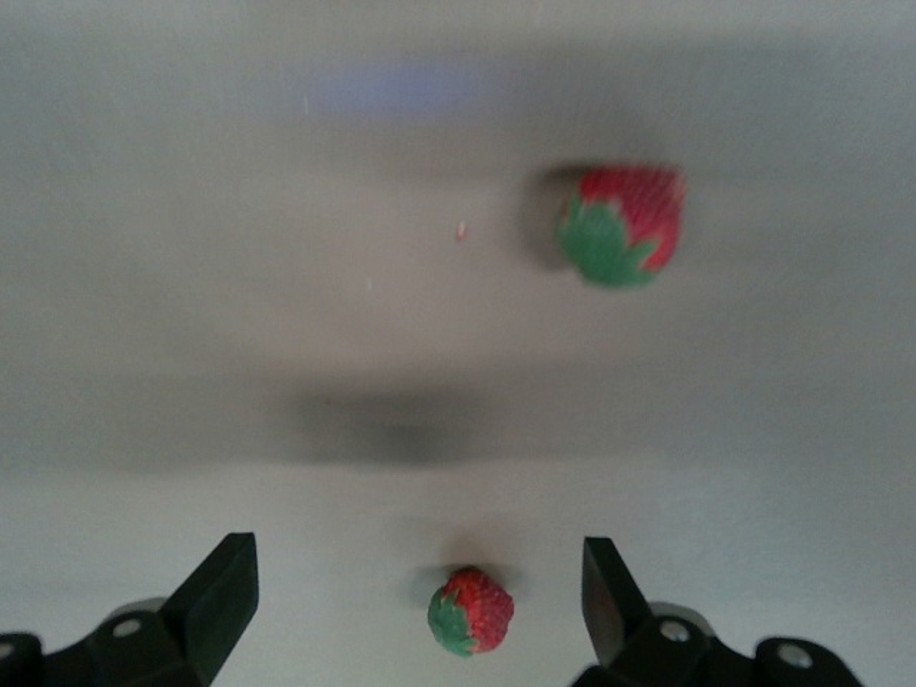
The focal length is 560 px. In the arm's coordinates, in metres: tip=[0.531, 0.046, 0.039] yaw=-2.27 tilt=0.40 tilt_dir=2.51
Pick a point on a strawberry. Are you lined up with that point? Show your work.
Strawberry: at (473, 608)
Spot straight below the gripper: (426, 446)
Gap right in the picture ≈ 0.016 m
Gap up in the picture ≈ -0.072 m
Picture right, in the arm's axes = (cos(yaw), sin(yaw)) = (cos(-2.27), sin(-2.27)) = (-0.644, -0.765)
Picture up, in the arm's axes = (-sin(yaw), cos(yaw)) = (0.765, -0.644)
Move = gap right × picture right + gap up × picture up = 0.016 × (-0.644, -0.765) + (-0.072) × (0.765, -0.644) = (-0.065, 0.034) m
New position = tip + move = (0.531, 0.046) + (-0.065, 0.034) = (0.466, 0.080) m
Length of the move = √((-0.065)² + 0.034²) = 0.073 m
Lined up (within 0.02 m)? 0.073 ≥ 0.02, so no
